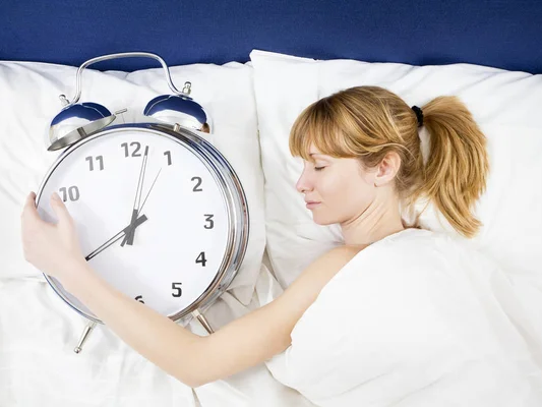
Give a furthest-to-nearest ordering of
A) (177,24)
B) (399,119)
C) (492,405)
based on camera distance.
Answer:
(177,24) > (399,119) > (492,405)

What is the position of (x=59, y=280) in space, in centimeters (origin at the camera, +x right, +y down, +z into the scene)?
(-39, 14, 103)

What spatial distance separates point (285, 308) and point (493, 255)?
53 cm

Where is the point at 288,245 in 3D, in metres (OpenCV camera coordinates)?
(0.04, 0.10, 1.29)

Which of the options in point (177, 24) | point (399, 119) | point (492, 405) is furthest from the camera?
point (177, 24)

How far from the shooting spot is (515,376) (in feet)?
3.23

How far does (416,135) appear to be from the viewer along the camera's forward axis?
1.20 metres

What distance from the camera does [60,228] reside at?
1.03m

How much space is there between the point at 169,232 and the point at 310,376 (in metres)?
0.38

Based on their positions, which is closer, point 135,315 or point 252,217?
point 135,315

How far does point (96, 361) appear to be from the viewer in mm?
1096

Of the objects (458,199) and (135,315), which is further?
(458,199)

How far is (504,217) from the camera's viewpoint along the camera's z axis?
124 cm

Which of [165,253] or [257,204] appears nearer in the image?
[165,253]

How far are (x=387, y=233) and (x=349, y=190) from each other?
130 mm

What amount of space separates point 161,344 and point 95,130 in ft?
1.39

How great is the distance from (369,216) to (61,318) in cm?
67

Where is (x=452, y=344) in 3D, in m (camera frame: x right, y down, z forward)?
(0.31, 0.24, 0.97)

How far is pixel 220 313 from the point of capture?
120 cm

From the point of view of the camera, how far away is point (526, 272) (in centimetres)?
124

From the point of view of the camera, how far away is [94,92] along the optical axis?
49.5 inches

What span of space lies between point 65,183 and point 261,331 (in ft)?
1.60

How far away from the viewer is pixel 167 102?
106cm
